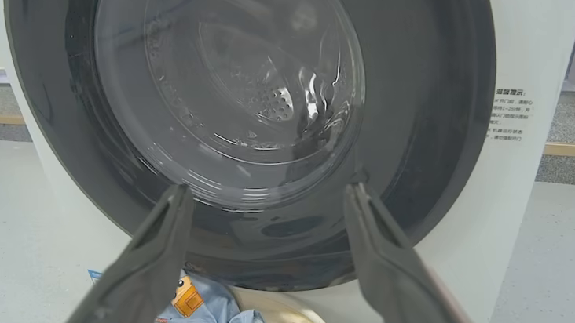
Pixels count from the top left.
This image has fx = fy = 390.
pixel [522, 95] distance to camera - 322 millimetres
pixel [443, 23] vs pixel [81, 101] closest - Pixel [443, 23]
deeper object, pixel [95, 150] vs the door at pixel [435, 55] - Pixel [95, 150]
depth order pixel [100, 137] vs pixel [429, 179] - farther - Pixel [100, 137]
viewer distance to pixel [240, 27] - 382 millimetres
point-to-point distance the door at pixel [435, 55]–pixel [95, 150] - 386 millimetres
